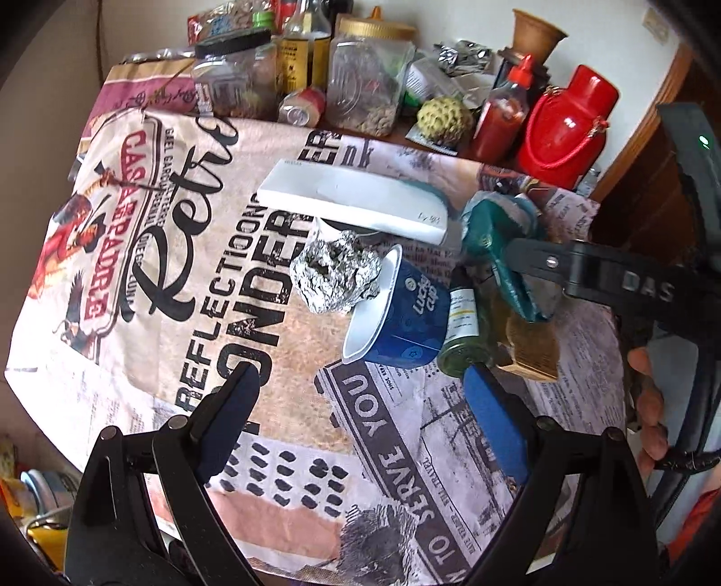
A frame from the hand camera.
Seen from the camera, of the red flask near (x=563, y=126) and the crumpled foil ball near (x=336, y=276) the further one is the red flask.
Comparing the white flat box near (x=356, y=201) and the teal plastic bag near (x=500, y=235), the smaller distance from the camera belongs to the teal plastic bag.
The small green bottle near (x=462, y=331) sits 15 centimetres from the camera.
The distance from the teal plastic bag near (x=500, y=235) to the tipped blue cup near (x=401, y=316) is 9 centimetres.
